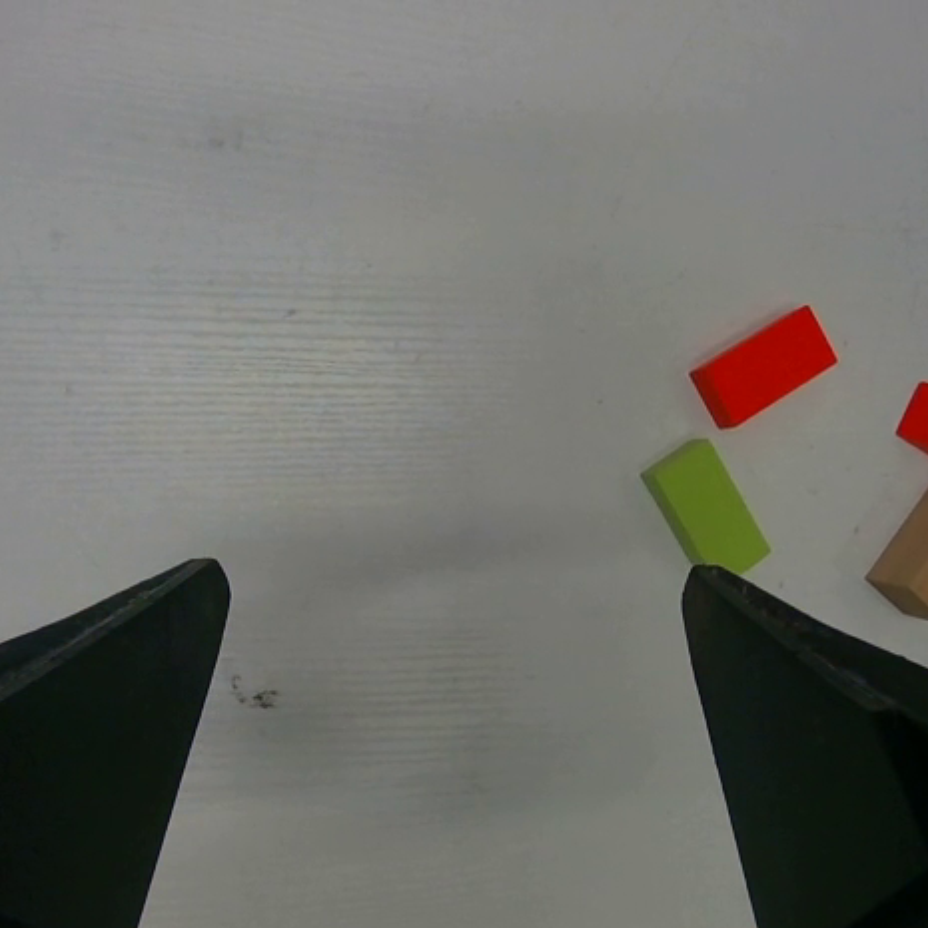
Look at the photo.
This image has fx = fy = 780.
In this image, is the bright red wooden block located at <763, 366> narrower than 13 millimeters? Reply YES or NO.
NO
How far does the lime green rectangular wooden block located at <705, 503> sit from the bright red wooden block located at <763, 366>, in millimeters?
55
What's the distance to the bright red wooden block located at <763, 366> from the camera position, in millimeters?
284
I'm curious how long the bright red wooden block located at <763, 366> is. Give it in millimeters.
53
